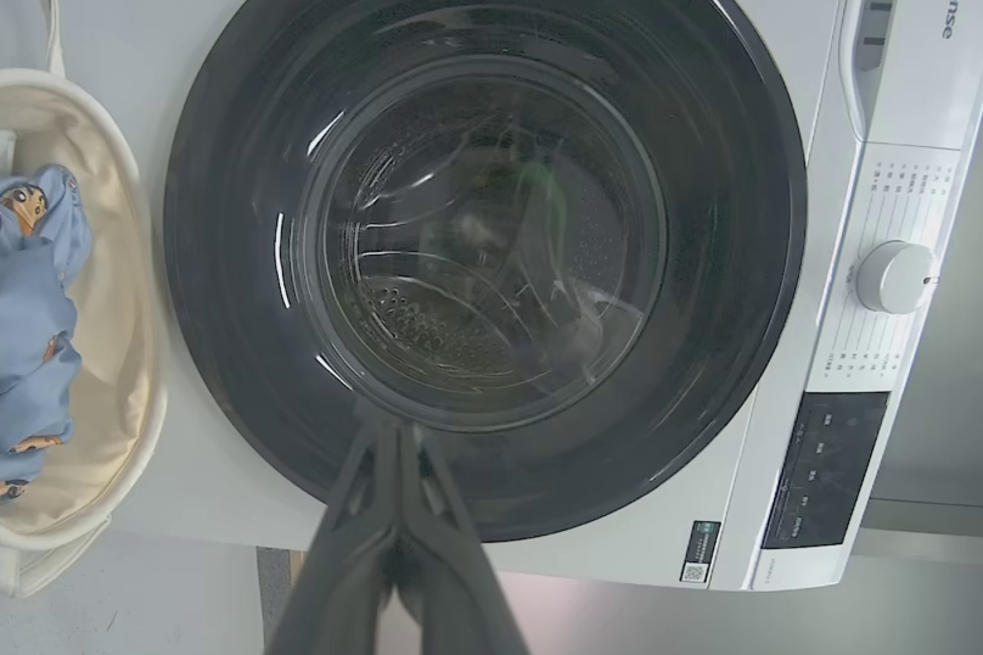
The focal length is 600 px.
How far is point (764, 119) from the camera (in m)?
0.411
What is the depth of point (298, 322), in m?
0.523
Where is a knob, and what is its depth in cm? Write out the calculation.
Position in the image: (894, 276)
Opposite edges: (855, 269), (928, 283)
Size in the image = √((928 − 855)² + (283 − 269)²) = 74 px
Actual size ≈ 5.4 cm
Depth = focal length × actual size / size in the image = 600 × 5.4 / 74 = 43.8 cm
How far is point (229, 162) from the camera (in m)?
0.470
